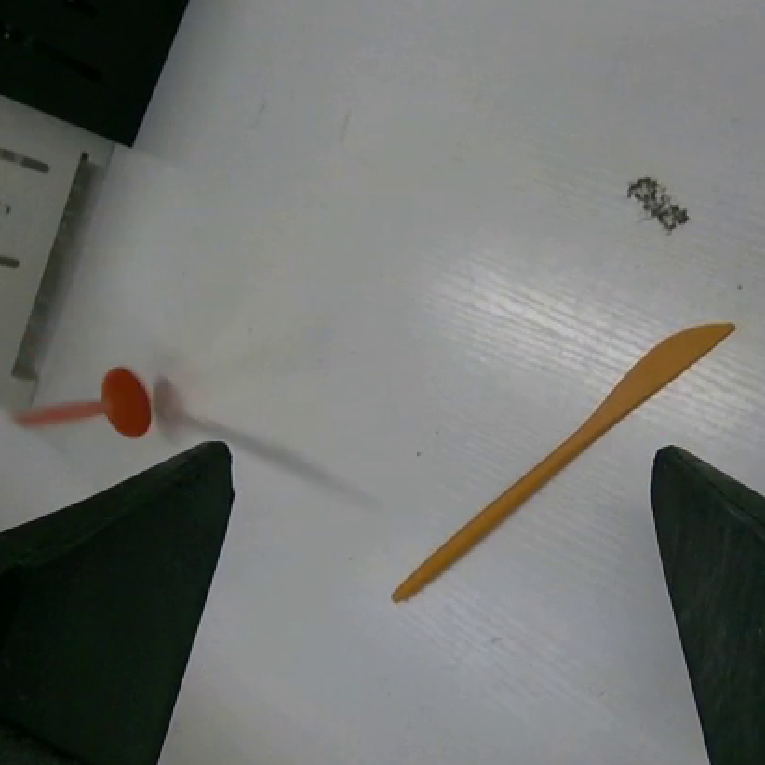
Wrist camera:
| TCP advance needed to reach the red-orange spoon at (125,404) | 0.178 meters |
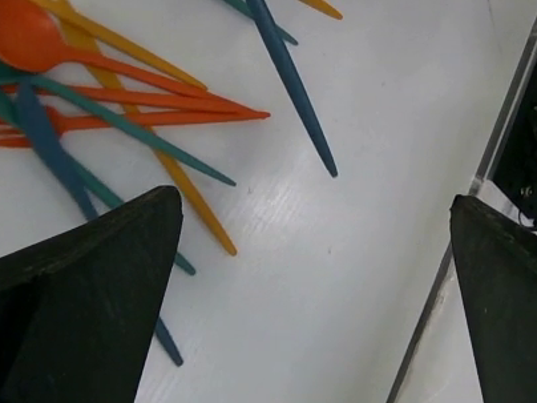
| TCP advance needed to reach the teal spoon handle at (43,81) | 0.118 meters |
